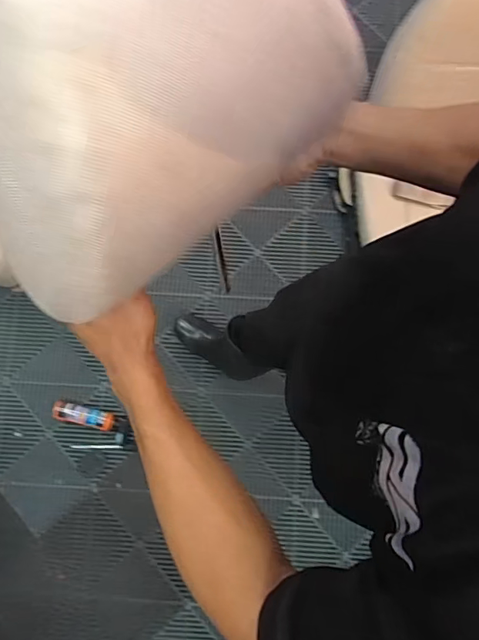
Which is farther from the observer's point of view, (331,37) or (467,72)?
(467,72)

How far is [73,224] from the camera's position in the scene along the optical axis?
9.11 inches

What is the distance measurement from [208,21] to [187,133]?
0.191ft

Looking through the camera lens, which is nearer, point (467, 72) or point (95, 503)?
point (467, 72)

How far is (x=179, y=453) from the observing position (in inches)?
15.44

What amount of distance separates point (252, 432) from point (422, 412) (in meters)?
1.111

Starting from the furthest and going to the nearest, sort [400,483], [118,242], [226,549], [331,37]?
[226,549] > [331,37] > [400,483] > [118,242]

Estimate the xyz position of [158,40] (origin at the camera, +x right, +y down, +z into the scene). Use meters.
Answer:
(-0.039, -0.134, 0.234)

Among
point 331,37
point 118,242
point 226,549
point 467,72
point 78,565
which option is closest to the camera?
point 118,242

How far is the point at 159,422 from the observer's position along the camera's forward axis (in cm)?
39.5

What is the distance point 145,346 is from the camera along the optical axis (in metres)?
0.411

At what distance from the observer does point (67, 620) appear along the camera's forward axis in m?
1.241

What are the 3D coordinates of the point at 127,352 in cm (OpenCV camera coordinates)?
(-9.3, 2.7, 40.8)

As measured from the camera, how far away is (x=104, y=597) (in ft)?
4.122

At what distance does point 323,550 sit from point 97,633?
2.015 ft

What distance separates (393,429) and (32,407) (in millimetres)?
1266

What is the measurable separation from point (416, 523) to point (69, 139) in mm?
257

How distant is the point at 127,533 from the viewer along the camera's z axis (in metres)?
1.284

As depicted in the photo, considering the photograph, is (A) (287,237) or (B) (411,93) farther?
(A) (287,237)

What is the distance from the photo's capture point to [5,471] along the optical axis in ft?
4.320

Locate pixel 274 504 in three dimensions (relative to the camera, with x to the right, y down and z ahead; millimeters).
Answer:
(94, 496, 1318)

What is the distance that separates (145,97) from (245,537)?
30.8 cm

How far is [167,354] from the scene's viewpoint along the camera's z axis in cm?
135.5
